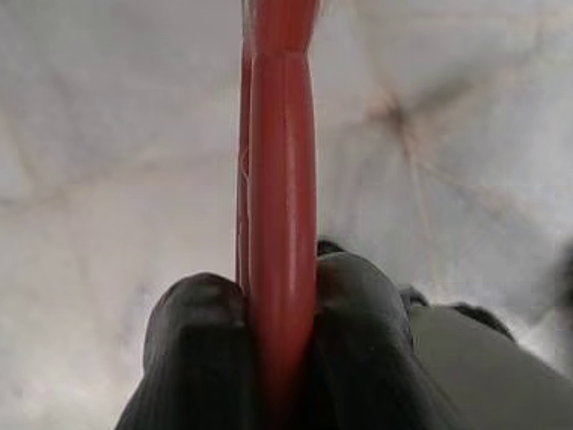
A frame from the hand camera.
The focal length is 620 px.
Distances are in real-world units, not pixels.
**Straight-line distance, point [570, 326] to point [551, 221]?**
110 millimeters.

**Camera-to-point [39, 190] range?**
646 millimeters.

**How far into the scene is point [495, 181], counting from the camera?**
661 millimeters.

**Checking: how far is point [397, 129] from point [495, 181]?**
116 millimeters.

